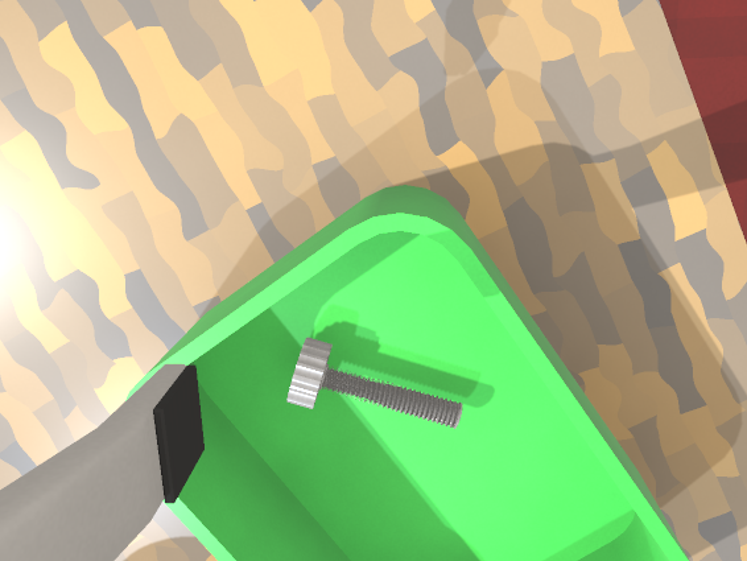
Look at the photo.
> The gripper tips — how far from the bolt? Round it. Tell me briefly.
0.09 m.
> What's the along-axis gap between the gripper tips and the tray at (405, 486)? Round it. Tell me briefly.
0.09 m along the approach axis.
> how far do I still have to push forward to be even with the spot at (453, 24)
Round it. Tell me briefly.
About 0.10 m along the axis.
